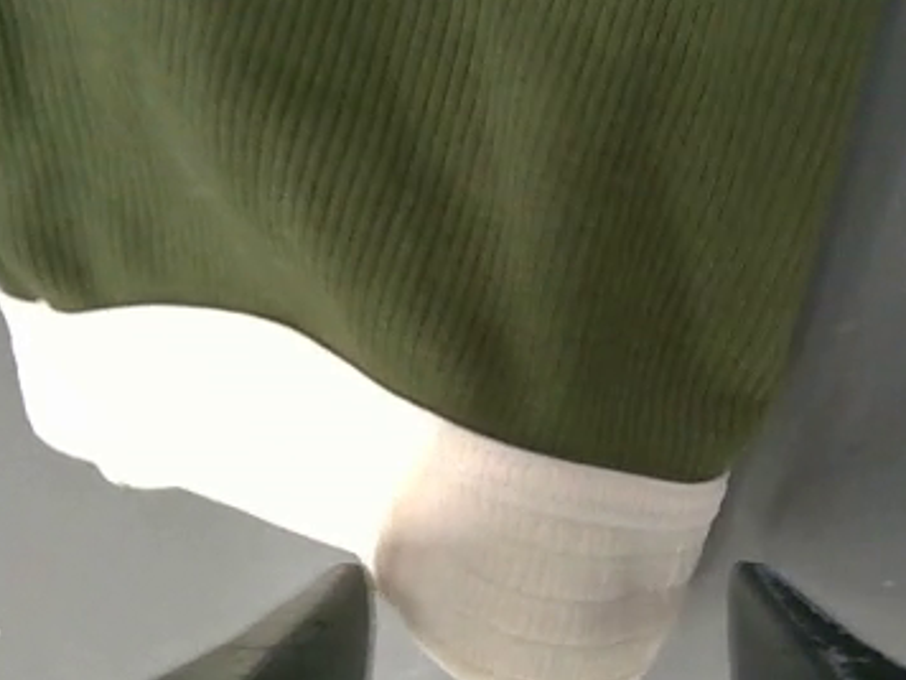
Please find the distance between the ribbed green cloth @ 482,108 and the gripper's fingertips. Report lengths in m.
About 0.07 m.

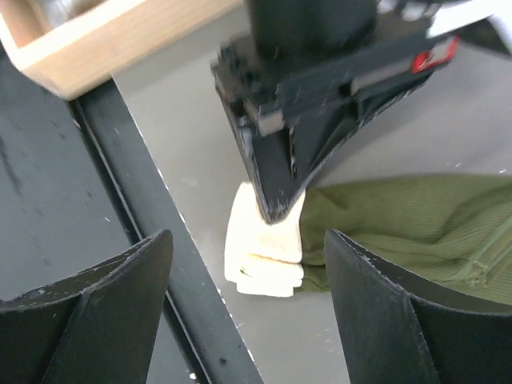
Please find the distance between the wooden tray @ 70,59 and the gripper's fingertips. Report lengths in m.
About 0.18 m.

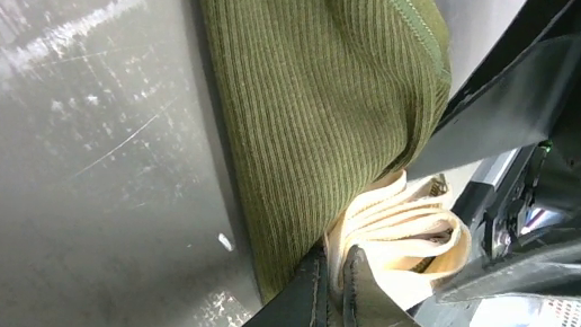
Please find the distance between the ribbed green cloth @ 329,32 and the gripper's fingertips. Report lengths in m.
About 0.07 m.

